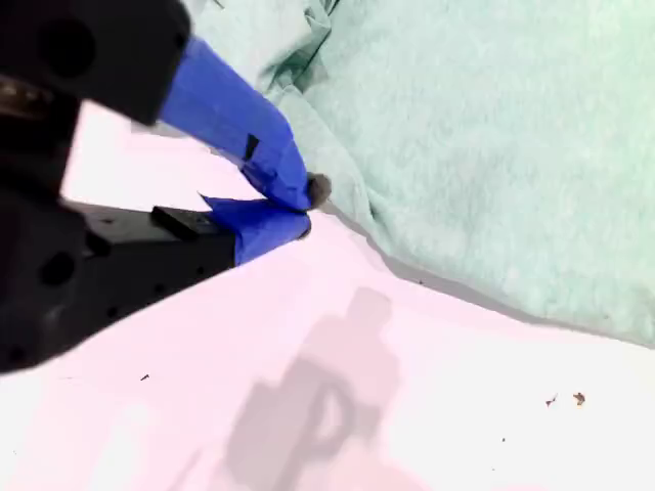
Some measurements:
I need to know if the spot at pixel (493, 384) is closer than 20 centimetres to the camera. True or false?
true
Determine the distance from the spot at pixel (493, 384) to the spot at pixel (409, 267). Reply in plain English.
Roughly 4.2 centimetres.
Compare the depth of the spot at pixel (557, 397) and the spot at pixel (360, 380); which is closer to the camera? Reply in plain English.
The spot at pixel (557, 397).
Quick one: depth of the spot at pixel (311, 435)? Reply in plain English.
About 13.4 centimetres.
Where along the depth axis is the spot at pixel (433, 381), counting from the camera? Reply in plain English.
Depth: 11.6 centimetres.
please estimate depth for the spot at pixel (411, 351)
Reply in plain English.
That's 12.2 centimetres.
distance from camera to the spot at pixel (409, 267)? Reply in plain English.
12.9 centimetres, roughly.
